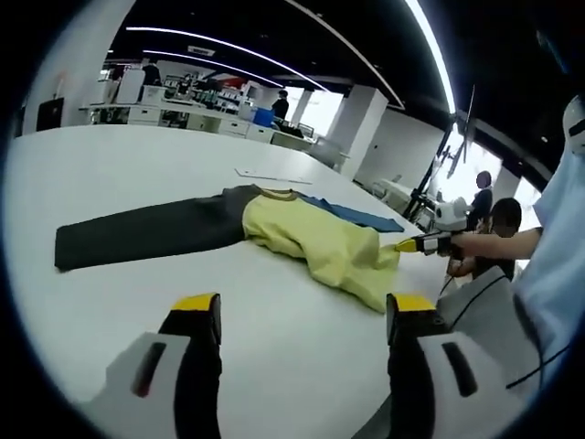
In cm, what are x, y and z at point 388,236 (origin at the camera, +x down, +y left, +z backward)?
(6.7, -27.3, -56.4)

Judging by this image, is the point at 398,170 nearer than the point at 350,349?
No

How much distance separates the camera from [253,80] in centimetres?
517.0

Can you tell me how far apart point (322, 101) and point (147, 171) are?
19.635ft

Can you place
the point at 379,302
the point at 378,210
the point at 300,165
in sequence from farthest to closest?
the point at 300,165
the point at 378,210
the point at 379,302

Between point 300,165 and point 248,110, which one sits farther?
point 248,110

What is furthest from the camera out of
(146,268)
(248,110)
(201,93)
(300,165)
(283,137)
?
(201,93)

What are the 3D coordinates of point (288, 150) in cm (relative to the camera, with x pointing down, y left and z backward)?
(-41.7, 8.5, -119.8)

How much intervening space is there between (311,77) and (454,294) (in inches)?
234.58

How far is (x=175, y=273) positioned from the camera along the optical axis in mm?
188

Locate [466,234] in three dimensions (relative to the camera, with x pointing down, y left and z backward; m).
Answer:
(0.043, -0.368, -0.311)

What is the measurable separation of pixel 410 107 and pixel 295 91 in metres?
3.824

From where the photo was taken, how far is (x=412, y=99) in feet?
11.051

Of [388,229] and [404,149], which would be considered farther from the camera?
[404,149]

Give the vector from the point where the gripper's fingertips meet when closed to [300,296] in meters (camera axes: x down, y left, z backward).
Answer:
(0.058, -0.001, -0.116)

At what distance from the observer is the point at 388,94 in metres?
3.717

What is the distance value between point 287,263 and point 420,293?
30.6 cm

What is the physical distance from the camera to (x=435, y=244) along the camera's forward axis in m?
0.335

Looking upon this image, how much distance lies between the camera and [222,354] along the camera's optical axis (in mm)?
134

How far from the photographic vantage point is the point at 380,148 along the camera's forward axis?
184.38 inches

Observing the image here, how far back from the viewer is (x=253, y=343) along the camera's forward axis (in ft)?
0.520

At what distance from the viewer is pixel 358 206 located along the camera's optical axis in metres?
0.715

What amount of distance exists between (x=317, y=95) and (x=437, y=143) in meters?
3.851

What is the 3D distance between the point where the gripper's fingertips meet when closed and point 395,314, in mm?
66

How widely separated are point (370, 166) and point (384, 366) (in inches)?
207.27

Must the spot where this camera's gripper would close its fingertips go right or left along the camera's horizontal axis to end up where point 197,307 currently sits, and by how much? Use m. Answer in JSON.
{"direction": "left", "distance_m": 0.053}

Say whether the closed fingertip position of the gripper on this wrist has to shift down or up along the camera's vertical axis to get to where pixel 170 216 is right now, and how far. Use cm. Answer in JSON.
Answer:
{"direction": "up", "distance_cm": 4.8}
